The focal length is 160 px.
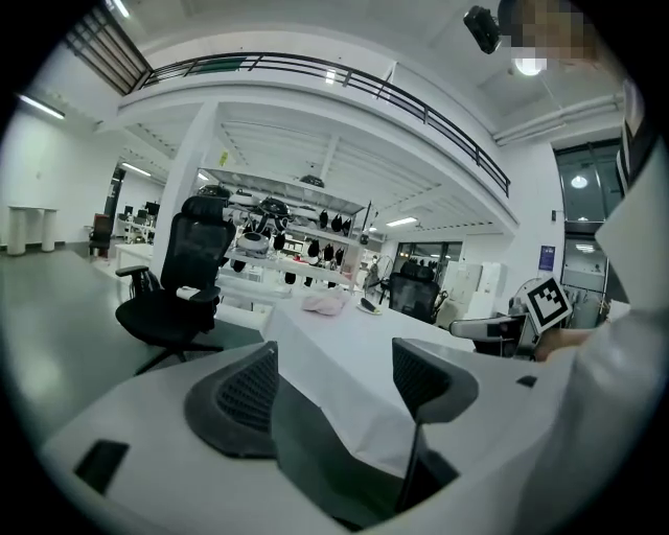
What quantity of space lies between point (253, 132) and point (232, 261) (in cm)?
202.7

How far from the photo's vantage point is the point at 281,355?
0.487 meters

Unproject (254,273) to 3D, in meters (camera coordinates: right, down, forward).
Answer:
(-1.198, 0.106, 2.186)

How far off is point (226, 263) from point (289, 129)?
81.35 inches

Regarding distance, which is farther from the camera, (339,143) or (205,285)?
(339,143)

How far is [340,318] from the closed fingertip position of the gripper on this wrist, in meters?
0.533

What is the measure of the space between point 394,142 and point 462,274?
3067 mm

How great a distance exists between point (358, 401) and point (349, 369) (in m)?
0.075

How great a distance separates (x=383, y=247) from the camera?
6.435 metres

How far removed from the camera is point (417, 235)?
16.211ft

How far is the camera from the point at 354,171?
2593 mm

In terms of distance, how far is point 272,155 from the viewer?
2471 millimetres

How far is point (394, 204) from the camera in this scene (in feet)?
11.548

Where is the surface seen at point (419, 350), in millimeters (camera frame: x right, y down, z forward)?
(42, 42, 67)

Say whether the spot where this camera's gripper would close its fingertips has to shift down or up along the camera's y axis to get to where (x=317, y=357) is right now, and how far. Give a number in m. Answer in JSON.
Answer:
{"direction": "down", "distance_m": 0.190}

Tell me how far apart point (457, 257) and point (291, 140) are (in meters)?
4.676

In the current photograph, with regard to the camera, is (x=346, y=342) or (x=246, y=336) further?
(x=246, y=336)

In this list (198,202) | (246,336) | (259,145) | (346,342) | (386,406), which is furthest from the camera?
(259,145)

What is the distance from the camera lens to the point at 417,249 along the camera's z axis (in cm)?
508.2

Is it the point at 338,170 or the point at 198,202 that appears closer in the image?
the point at 198,202

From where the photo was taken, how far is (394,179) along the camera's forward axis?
2507mm

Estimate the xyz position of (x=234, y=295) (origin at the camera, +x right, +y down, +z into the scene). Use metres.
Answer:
(-0.977, 0.284, 1.367)

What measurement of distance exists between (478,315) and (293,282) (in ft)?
11.078

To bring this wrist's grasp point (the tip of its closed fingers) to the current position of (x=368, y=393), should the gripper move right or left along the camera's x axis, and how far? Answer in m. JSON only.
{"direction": "right", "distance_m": 0.060}

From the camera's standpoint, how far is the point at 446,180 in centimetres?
168.5

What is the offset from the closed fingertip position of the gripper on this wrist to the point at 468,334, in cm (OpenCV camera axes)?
(18.7, 4.8, 6.9)

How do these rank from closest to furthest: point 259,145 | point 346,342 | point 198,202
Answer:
point 346,342
point 198,202
point 259,145
